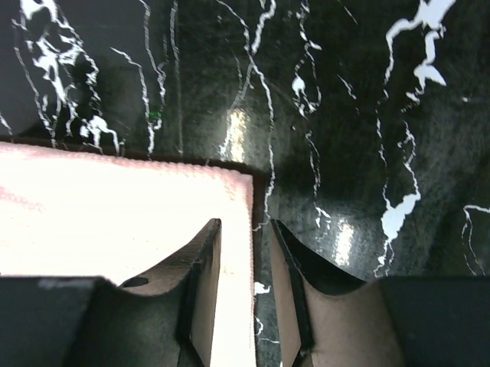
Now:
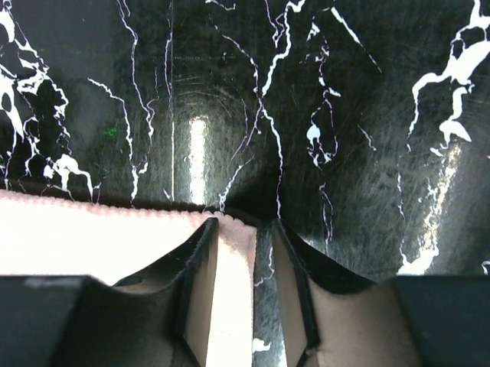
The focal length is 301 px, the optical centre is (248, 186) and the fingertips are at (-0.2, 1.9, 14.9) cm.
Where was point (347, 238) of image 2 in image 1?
[333, 184]
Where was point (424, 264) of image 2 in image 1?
[407, 208]
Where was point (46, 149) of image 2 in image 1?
[81, 111]
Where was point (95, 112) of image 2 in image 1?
[118, 77]
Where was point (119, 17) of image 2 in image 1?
out of view
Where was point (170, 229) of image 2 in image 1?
[178, 181]
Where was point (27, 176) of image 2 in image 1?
[69, 136]
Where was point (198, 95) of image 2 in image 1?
[200, 57]
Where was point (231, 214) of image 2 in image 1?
[230, 164]
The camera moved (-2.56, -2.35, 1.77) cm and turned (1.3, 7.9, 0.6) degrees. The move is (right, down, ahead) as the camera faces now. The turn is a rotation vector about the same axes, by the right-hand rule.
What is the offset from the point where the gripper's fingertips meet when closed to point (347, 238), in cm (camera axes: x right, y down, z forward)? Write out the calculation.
In image 1: (333, 184)
Lens distortion: small
Without the rotation = (333, 184) rotated by (-1.3, -7.9, -0.6) degrees = (290, 190)
Shift in x = 290 - 347 = -57 px
Pixels from centre = 290 - 248 = 42 px
Depth = (focal length * move right - pixels from centre * move ahead) / shift = (301 * (-2.56) - 42 * 1.77) / (-57) = (-770.56 - 74.34) / (-57) = -844.9 / (-57) = 14.8 cm
Right of the camera = (x - centre x) * depth / focal length = (347 - 248) * 14.8 / 301 = 4.9 cm
Down from the camera = (y - centre y) * depth / focal length = (238 - 186) * 14.8 / 301 = 2.6 cm
Offset = (right, down, depth) - fingertips = (4.9, 2.6, 14.8) - (-0.2, 1.9, 14.9) = (5.1, 0.7, -0.1) cm
Between the fingers? no
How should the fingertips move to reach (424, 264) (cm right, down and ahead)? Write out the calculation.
In image 1: (407, 208)
Lens distortion: small
Without the rotation = (407, 208) rotated by (-1.3, -7.9, -0.6) degrees = (358, 212)
Shift in x = 358 - 424 = -66 px
Pixels from centre = 358 - 248 = 110 px
Depth = (focal length * move right - pixels from centre * move ahead) / shift = (301 * (-2.56) - 110 * 1.77) / (-66) = (-770.56 - 194.7) / (-66) = -965.26 / (-66) = 14.6 cm
Right of the camera ~ 8.7 cm
Down from the camera ~ 3.8 cm
Offset = (right, down, depth) - fingertips = (8.7, 3.8, 14.6) - (-0.2, 1.9, 14.9) = (8.9, 1.9, -0.3) cm
Between the fingers? no
